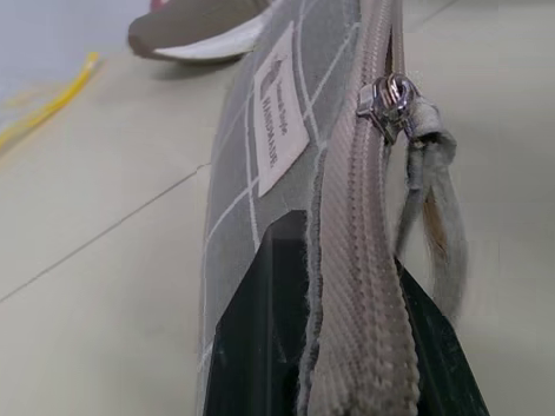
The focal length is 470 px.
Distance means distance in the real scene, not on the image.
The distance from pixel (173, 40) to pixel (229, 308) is 37.0 centimeters.
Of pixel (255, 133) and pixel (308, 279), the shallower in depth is pixel (308, 279).
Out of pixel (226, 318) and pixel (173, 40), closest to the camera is pixel (226, 318).
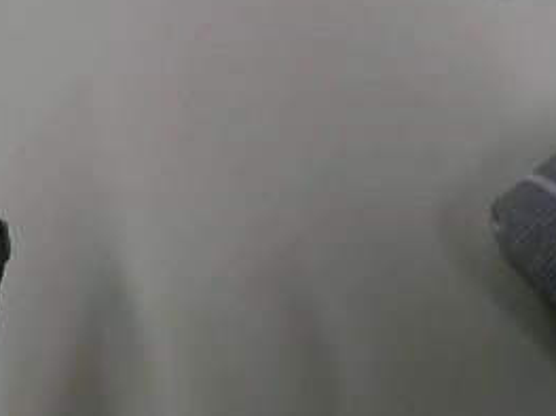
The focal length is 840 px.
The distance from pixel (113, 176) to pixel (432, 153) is 5.6 centimeters.
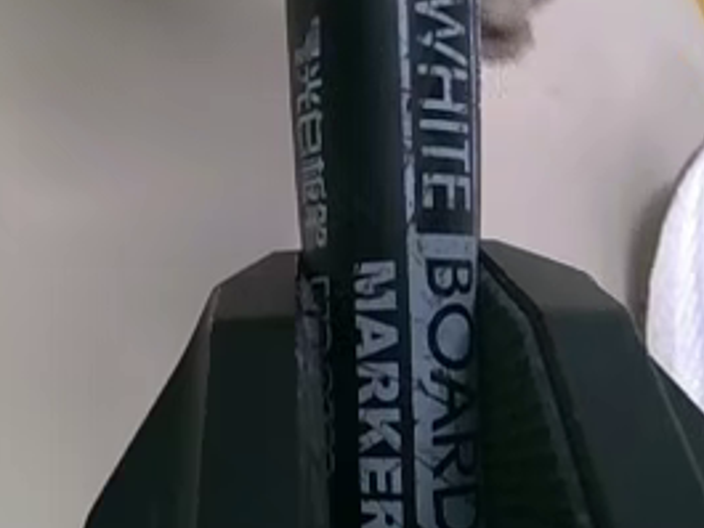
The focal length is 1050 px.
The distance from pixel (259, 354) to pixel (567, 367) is 2.1 centimeters.
